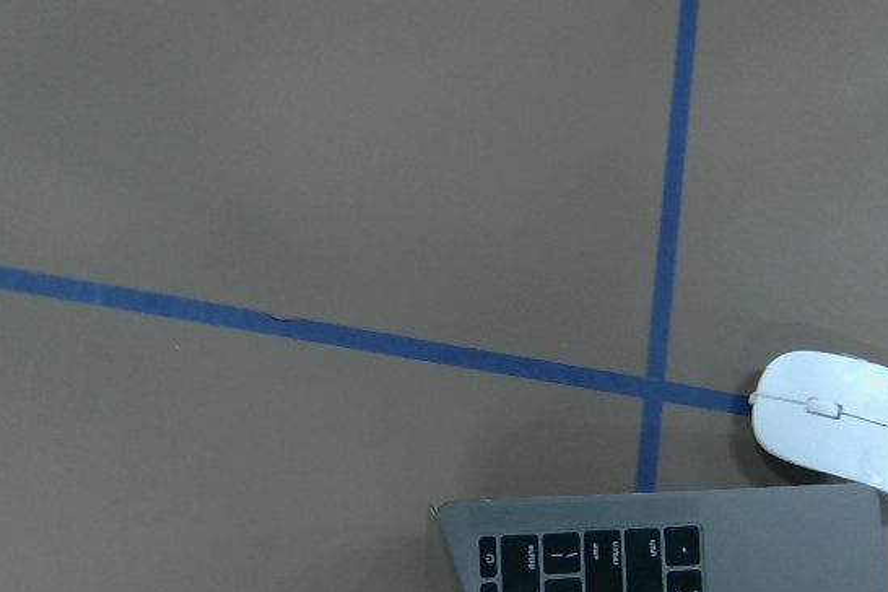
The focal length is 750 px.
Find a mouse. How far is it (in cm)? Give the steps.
Pixel: (841, 415)
Opposite edges: (828, 472), (864, 359)
Size in pixels = √((864 - 828)² + (472 - 359)²) = 119 px
True size ≈ 6.0 cm
Depth = focal length × true size / size in pixels = 750 × 6.0 / 119 = 37.8 cm
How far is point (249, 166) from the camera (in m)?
0.352
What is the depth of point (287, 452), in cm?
34.2
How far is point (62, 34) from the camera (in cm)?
34.6
